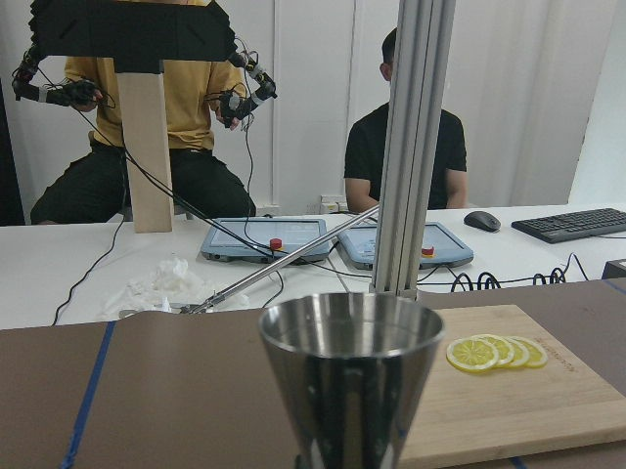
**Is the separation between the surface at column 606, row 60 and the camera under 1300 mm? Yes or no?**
no

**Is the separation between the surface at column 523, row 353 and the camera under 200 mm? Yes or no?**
no

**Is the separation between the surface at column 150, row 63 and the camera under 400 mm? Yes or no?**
no

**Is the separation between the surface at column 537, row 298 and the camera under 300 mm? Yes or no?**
no

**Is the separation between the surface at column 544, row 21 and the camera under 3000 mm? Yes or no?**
yes

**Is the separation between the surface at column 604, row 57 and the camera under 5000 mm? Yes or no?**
yes

